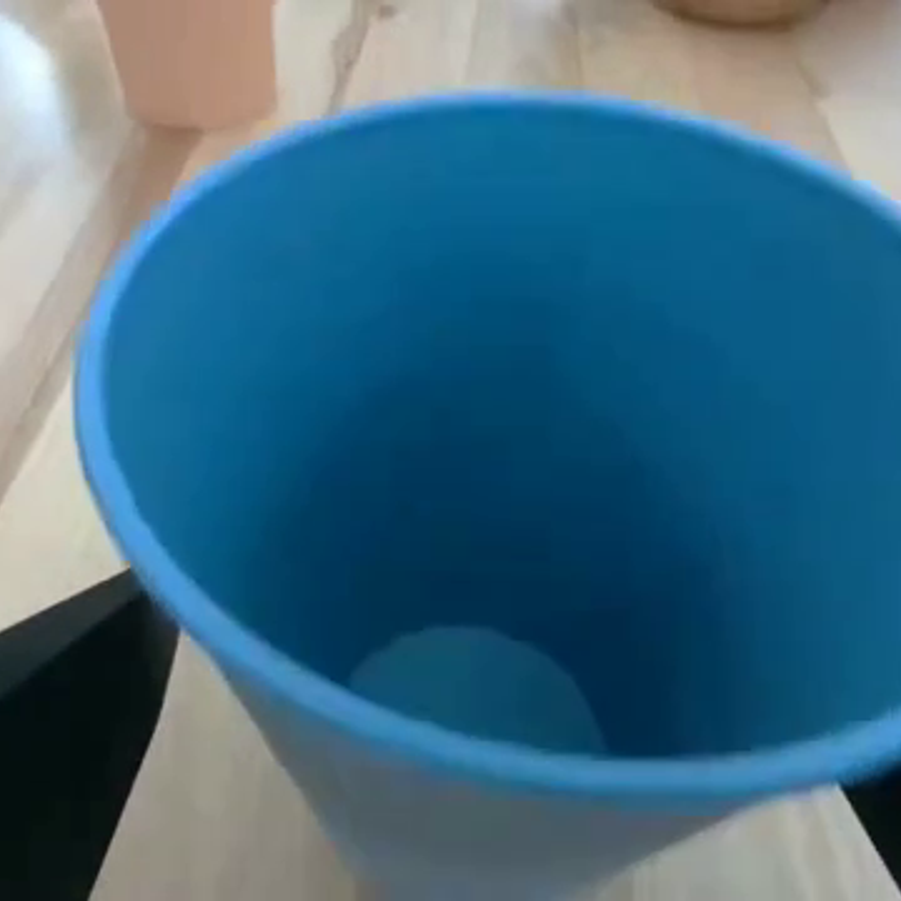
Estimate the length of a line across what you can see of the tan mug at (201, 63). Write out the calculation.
Physical size: about 5.6 cm
Edge pixels: (116, 63), (274, 63)
Size in the image = 274 - 116 = 158 px
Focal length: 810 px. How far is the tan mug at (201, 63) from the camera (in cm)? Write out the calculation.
Distance = focal length * physical size / size in the image = 810 * 5.6 / 158 = 28.7 cm
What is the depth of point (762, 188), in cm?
8.9
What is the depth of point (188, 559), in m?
0.086
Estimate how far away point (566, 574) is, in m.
0.141
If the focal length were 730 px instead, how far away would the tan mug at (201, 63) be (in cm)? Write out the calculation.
Distance = focal length * physical size / size in the image = 730 * 5.6 / 158 = 25.9 cm
